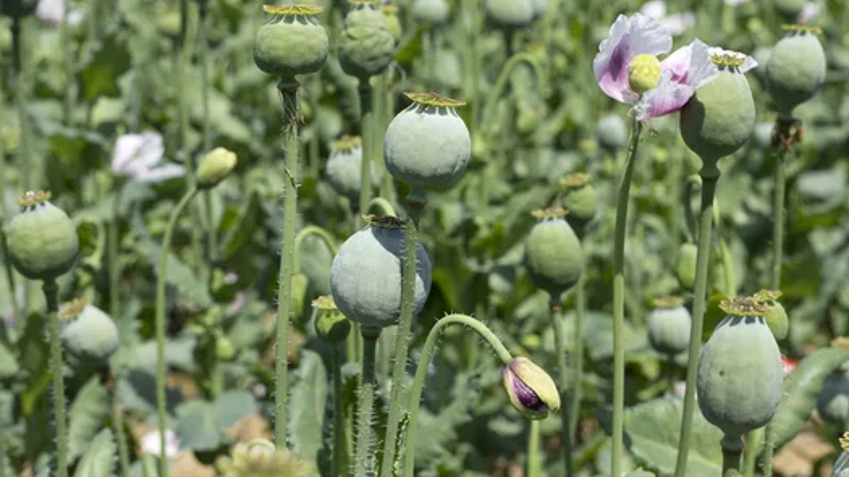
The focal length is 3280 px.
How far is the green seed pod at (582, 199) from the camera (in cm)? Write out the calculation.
Edges: (565, 176), (585, 230)
True size ≈ 3.1 cm
Size in pixels = √((585 - 565)² + (230 - 176)²) = 58 px
Depth = focal length × true size / size in pixels = 3280 × 3.1 / 58 = 175.3 cm
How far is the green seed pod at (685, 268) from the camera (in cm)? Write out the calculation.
Edges: (687, 242), (684, 288)
True size ≈ 2.5 cm
Size in pixels = √((687 - 684)² + (288 - 242)²) = 46 px
Depth = focal length × true size / size in pixels = 3280 × 2.5 / 46 = 178.3 cm
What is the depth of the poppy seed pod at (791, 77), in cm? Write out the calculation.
Edges: (790, 29), (790, 114)
True size ≈ 4.2 cm
Size in pixels = 114 - 29 = 85 px
Depth = focal length × true size / size in pixels = 3280 × 4.2 / 85 = 162.1 cm
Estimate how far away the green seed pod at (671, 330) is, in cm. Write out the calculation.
Edges: (669, 296), (669, 357)
True size ≈ 3.3 cm
Size in pixels = 357 - 296 = 61 px
Depth = focal length × true size / size in pixels = 3280 × 3.3 / 61 = 177.4 cm
